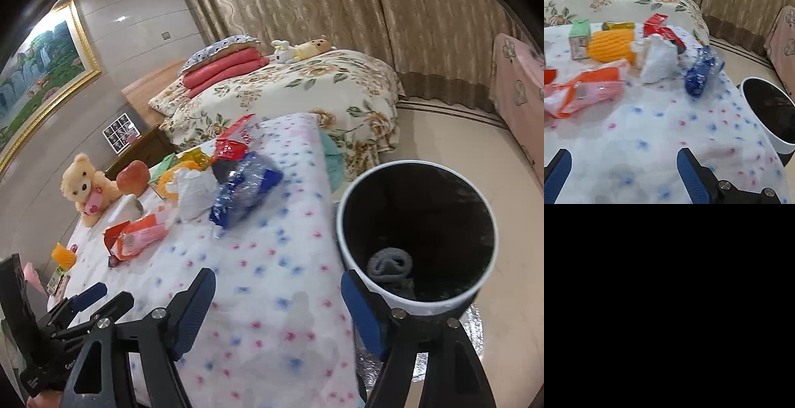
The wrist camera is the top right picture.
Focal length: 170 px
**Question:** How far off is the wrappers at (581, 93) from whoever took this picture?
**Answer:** 15.9 centimetres from the camera.

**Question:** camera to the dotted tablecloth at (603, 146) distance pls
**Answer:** Around 16.0 centimetres.

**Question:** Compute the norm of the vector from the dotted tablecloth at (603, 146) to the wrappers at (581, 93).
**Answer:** 6.0 centimetres or so.

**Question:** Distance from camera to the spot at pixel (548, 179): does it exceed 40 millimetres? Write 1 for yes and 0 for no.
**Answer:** 1

